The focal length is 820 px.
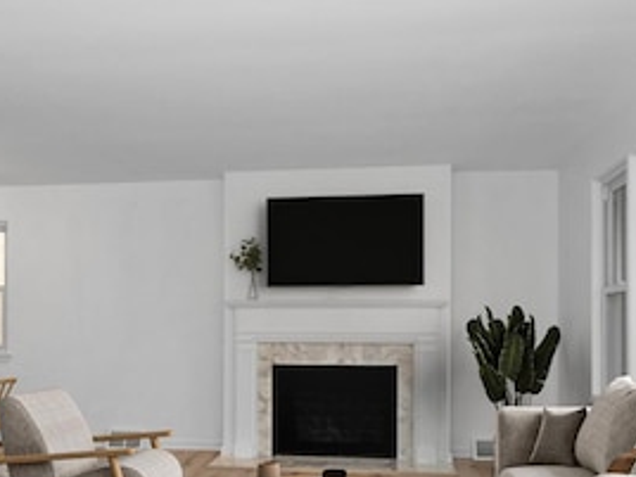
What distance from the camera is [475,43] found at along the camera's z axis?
157 inches

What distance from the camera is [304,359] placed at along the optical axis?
22.3ft

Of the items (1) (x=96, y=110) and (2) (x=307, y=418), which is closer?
(1) (x=96, y=110)

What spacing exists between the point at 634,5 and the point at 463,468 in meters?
4.04

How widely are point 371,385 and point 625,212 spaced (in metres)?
2.45

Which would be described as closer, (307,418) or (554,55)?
(554,55)

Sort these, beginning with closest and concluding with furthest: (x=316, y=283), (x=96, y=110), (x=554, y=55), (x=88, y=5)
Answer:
(x=88, y=5) → (x=554, y=55) → (x=96, y=110) → (x=316, y=283)

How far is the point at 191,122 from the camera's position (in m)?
5.41

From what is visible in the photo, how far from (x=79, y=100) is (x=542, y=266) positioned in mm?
4059

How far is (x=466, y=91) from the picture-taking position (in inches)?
188

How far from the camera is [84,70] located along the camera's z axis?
4.31 metres

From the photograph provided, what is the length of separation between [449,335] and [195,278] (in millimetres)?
2286

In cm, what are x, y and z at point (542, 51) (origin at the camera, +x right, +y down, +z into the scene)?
(108, -89, 411)

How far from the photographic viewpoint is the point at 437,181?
6819 mm

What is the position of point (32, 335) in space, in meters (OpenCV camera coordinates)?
(-2.64, 0.90, 7.47)

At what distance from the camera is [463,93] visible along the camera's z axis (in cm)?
482

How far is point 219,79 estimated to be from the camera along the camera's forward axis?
14.8 ft

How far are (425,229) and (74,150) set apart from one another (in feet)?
9.30

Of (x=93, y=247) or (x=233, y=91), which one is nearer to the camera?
(x=233, y=91)

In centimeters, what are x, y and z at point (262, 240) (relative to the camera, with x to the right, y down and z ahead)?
(-47, 3, 695)

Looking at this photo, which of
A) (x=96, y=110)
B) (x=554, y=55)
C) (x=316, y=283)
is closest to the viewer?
(x=554, y=55)

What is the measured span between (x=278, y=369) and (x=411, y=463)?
1.35 metres

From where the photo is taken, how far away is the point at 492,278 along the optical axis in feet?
23.1
